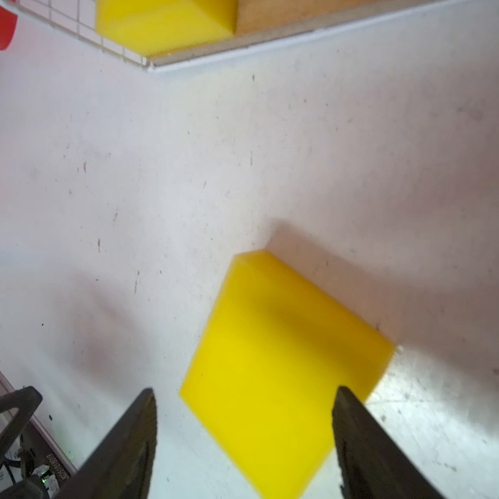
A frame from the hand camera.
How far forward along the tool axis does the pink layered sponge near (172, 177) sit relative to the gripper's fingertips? pink layered sponge not visible
Is 2 inches more than the distance from the fingertips to the yellow sponge near (285, 360)? yes
